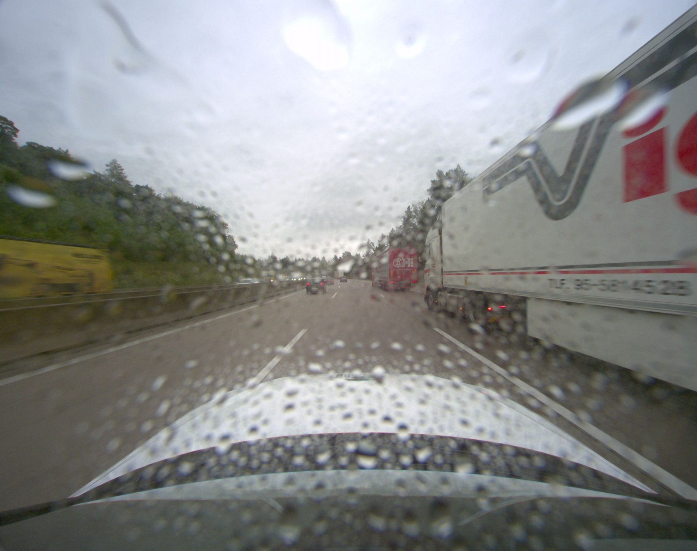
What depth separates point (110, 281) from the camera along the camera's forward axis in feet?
63.6

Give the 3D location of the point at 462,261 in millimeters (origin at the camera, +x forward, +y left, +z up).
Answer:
(7626, -3201, 352)

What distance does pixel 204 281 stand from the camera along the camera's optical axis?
54.3m

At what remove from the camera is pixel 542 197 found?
14.5 ft

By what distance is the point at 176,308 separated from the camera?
9.76 m

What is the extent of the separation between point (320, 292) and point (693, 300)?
20.4 metres

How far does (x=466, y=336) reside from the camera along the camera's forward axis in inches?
242

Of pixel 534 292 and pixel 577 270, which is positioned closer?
pixel 577 270

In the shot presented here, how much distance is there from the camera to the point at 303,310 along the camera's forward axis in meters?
12.4

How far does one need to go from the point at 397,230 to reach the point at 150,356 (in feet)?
63.8

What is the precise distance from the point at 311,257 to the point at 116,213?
2957 inches

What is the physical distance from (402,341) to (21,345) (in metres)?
7.80

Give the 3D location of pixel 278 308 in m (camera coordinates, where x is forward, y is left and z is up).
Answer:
(12.95, 3.70, -1.71)

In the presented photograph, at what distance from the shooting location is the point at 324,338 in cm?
646

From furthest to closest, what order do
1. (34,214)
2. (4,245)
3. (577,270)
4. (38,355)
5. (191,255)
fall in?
(191,255) > (34,214) > (4,245) > (38,355) > (577,270)

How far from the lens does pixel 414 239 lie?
2231 cm

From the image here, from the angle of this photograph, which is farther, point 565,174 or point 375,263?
point 375,263

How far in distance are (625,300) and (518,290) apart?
223 centimetres

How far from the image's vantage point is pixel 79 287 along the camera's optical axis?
17211 millimetres

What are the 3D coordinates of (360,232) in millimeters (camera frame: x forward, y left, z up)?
(22471, -642, 3547)

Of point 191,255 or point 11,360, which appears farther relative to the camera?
point 191,255

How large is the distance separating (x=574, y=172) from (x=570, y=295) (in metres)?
1.77

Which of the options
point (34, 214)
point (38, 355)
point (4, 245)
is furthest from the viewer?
point (34, 214)
